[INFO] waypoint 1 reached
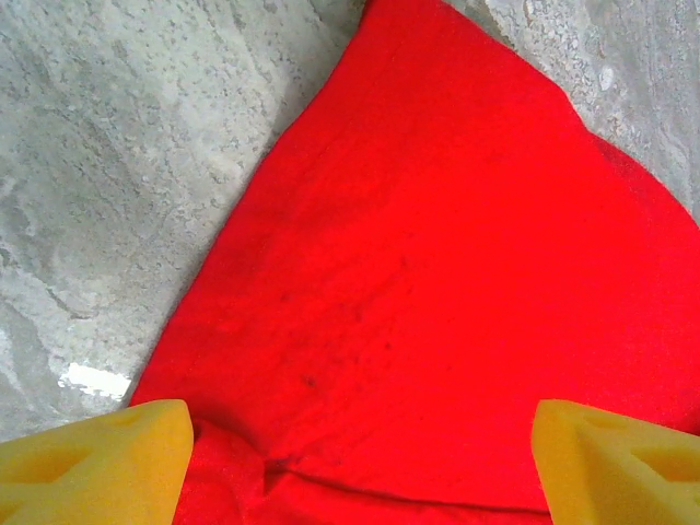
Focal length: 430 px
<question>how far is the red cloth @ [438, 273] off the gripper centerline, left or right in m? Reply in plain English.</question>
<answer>I'd say 0.032 metres right.</answer>
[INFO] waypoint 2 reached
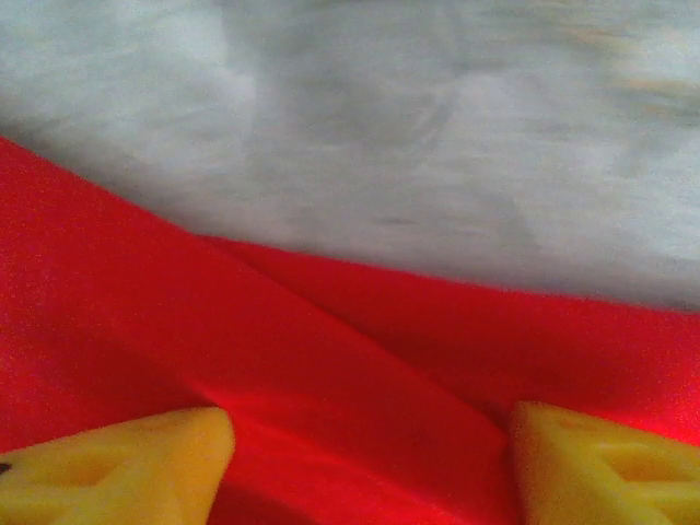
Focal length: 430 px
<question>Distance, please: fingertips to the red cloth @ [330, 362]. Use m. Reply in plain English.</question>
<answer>I'd put it at 0.022 metres.</answer>
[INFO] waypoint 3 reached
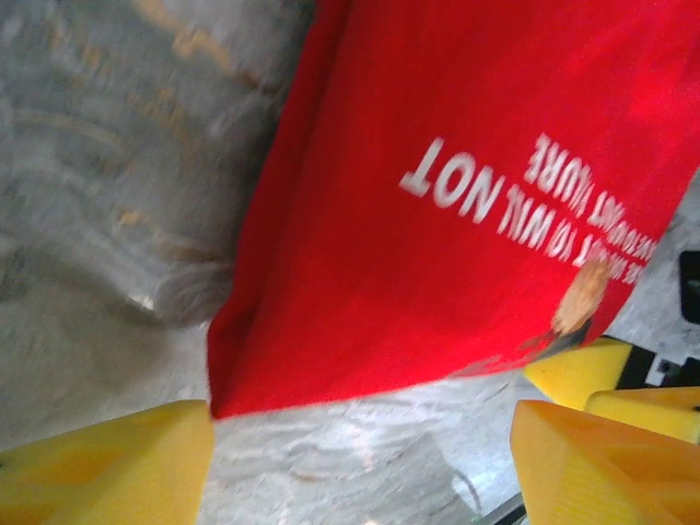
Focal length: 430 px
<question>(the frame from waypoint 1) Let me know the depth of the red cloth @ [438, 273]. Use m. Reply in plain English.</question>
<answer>It's roughly 0.182 metres from the lens.</answer>
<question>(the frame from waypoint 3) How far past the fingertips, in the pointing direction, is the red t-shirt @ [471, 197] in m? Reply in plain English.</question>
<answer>That'd be 0.014 metres.</answer>
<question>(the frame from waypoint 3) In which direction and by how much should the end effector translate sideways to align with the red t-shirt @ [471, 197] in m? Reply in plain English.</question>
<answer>I'd say 0.021 metres right.</answer>
